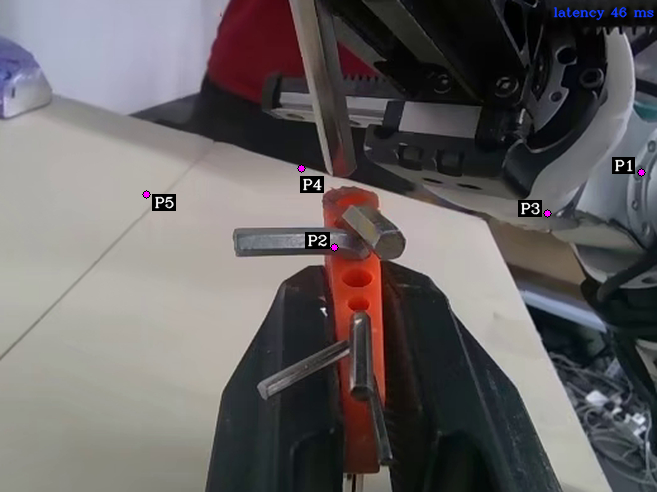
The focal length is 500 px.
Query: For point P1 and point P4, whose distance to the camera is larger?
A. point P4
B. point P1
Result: A.
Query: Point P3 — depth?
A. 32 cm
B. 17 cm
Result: B.
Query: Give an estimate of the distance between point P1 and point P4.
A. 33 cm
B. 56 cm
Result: B.
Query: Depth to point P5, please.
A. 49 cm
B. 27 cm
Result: A.
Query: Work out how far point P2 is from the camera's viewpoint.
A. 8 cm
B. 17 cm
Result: A.
